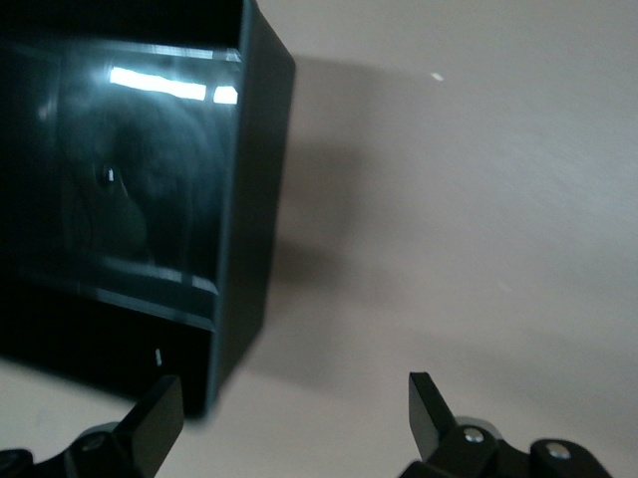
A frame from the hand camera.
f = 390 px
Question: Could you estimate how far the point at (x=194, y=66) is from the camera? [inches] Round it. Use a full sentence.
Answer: The point at (x=194, y=66) has a depth from the camera of 11 inches.

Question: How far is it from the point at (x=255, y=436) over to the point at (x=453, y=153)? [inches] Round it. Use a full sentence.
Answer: The distance of the point at (x=255, y=436) from the point at (x=453, y=153) is about 11 inches.

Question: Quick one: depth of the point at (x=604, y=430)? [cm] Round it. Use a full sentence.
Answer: From the viewpoint of this photo, the point at (x=604, y=430) is 26 centimeters away.

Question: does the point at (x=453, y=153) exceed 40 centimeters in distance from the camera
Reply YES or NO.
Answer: NO

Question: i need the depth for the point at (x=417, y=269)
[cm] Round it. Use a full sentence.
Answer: In camera coordinates, the point at (x=417, y=269) has a depth of 28 centimeters.

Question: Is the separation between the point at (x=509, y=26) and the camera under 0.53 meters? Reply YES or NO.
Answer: YES

